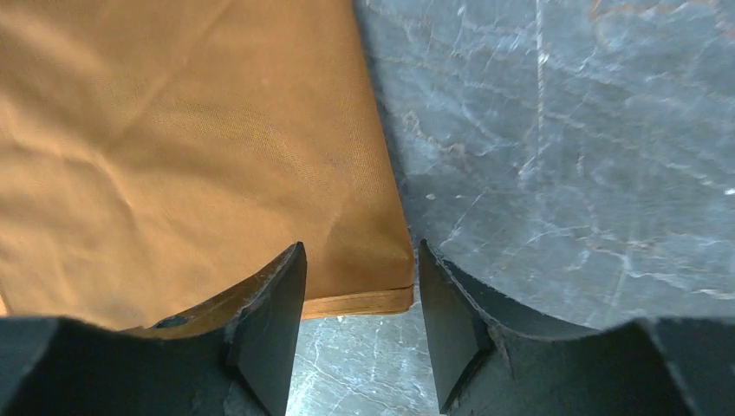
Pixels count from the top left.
- What's the along-axis gap between the gripper tips and the cloth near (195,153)? (in centimeters)
- approx. 4.9 centimeters
- lateral delta fingertips to the cloth
(in centimeters)
- 7.8 centimeters left
